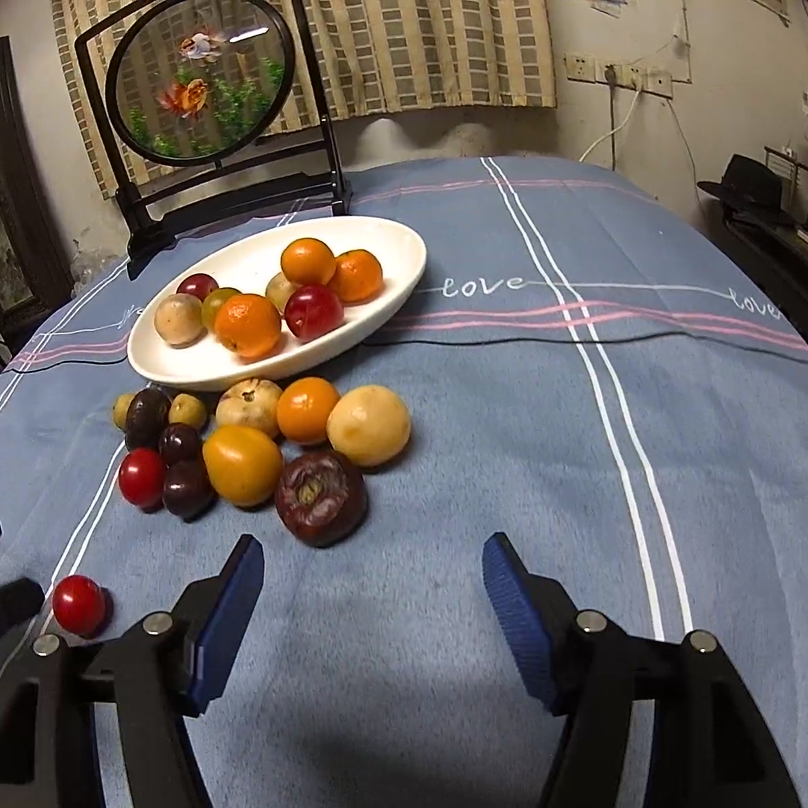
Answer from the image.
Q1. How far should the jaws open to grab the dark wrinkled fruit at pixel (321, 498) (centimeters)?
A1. 4.1cm

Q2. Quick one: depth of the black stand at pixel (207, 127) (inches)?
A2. Around 17.1in.

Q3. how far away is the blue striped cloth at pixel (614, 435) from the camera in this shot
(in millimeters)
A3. Depth: 185mm.

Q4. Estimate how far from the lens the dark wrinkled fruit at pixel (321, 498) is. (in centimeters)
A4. Roughly 17.3cm.

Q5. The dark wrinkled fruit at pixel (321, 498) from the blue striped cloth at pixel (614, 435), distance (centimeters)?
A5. Roughly 14.8cm in a straight line.

